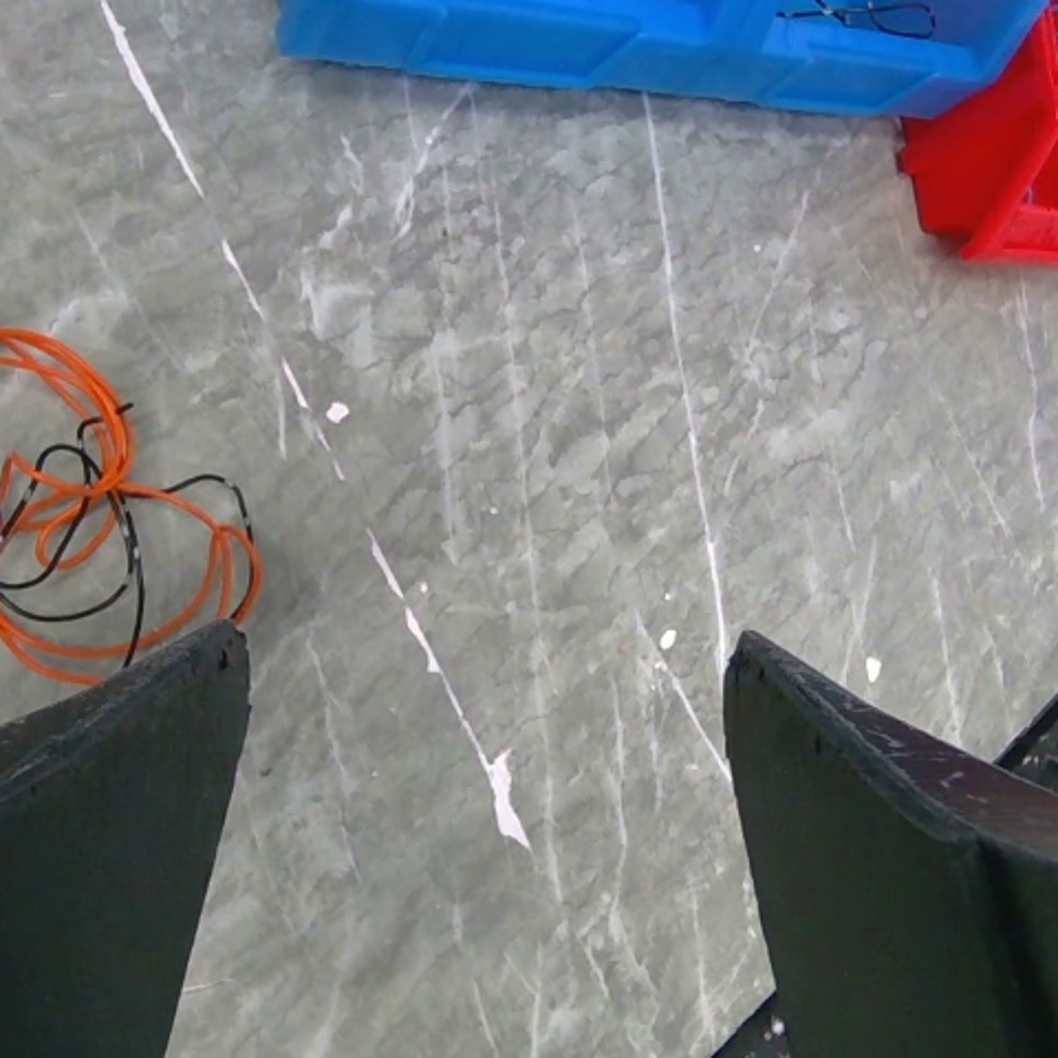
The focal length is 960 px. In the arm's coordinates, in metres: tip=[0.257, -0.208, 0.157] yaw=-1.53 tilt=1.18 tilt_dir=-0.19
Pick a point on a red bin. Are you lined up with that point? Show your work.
Red bin: pixel (1030, 126)
Spot straight below the gripper: (255, 694)
Gap right in the picture ≈ 0.282 m
Gap up in the picture ≈ 0.243 m
Picture right, in the arm's axes = (cos(yaw), sin(yaw)) = (cos(-1.53), sin(-1.53)) = (0.041, -0.999)
Picture up, in the arm's axes = (-sin(yaw), cos(yaw)) = (0.999, 0.041)
Move = gap right · picture right + gap up · picture up = 0.282 · (0.041, -0.999) + 0.243 · (0.999, 0.041) = (0.254, -0.272) m
New position = tip + move = (0.257, -0.208) + (0.254, -0.272) = (0.511, -0.480) m
Length of the move = √(0.254² + (-0.272)²) = 0.372 m
Lined up (within 0.02 m)? 0.372 ≥ 0.02, so no
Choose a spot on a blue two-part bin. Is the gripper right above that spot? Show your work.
Blue two-part bin: pixel (724, 49)
Spot straight below the gripper: (255, 694)
Gap right in the picture ≈ 0.126 m
Gap up in the picture ≈ 0.223 m
Picture right, in the arm's axes = (cos(yaw), sin(yaw)) = (cos(-1.53), sin(-1.53)) = (0.041, -0.999)
Picture up, in the arm's axes = (-sin(yaw), cos(yaw)) = (0.999, 0.041)
Move = gap right · picture right + gap up · picture up = 0.126 · (0.041, -0.999) + 0.223 · (0.999, 0.041) = (0.228, -0.117) m
New position = tip + move = (0.257, -0.208) + (0.228, -0.117) = (0.485, -0.325) m
Length of the move = √(0.228² + (-0.117)²) = 0.256 m
Lined up (within 0.02 m)? 0.256 ≥ 0.02, so no
